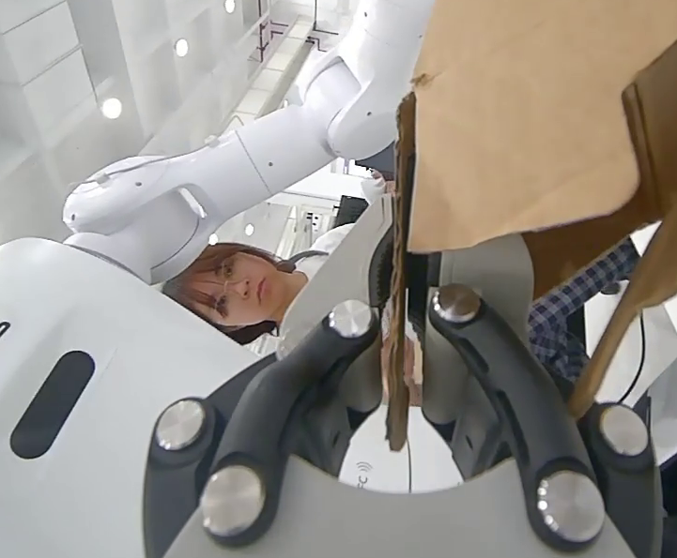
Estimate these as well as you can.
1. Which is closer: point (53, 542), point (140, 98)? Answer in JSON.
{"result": "point (53, 542)"}
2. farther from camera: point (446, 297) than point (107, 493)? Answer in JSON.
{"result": false}
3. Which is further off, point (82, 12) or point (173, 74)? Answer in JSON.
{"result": "point (173, 74)"}
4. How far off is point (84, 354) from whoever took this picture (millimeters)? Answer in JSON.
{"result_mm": 352}
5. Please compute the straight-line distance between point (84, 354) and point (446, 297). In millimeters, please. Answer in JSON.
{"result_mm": 332}
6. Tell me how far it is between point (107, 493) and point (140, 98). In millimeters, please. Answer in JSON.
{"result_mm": 5751}
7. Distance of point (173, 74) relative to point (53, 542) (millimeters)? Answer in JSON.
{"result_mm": 6170}
